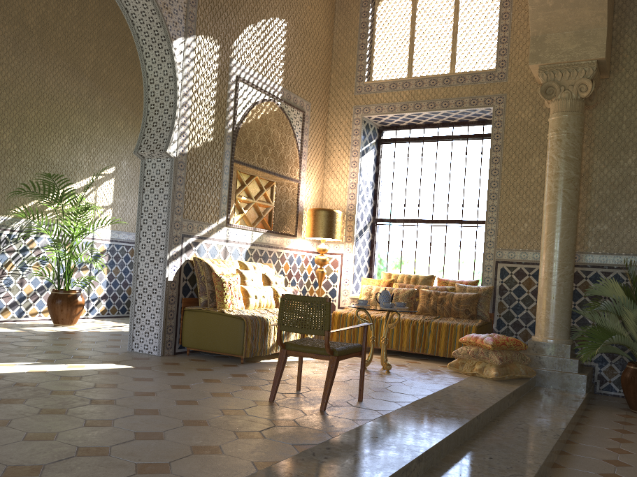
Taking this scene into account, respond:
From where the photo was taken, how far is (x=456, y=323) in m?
11.2

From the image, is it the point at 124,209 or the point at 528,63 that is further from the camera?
the point at 124,209

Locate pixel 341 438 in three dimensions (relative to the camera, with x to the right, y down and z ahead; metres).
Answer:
(0.21, 1.78, 5.43)

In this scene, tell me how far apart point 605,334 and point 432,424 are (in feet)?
14.7

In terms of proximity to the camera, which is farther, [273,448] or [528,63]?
[528,63]

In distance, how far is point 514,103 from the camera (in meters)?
12.3

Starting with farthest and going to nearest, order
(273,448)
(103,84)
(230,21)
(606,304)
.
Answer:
(103,84) → (230,21) → (606,304) → (273,448)

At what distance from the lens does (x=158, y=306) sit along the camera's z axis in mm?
9566

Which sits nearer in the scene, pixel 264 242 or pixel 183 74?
pixel 183 74

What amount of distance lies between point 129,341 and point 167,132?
11.0 feet

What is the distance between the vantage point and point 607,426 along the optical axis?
8.46 meters

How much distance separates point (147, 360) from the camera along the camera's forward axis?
29.8 ft

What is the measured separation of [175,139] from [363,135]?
5.32 meters

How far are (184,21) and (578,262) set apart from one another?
803 cm

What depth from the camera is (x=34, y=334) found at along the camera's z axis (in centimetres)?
1100

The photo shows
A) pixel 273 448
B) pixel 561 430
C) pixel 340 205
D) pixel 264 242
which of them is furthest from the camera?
pixel 340 205

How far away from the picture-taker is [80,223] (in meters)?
13.5

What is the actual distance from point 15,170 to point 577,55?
10997 mm

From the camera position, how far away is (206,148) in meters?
10.4

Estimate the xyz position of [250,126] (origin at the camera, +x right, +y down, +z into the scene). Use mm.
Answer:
(-1249, -2051, 11470)

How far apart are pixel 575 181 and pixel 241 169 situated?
5.92 m

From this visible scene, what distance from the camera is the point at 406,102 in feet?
43.6

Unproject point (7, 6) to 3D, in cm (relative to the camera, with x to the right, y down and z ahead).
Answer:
(-629, -469, 1263)
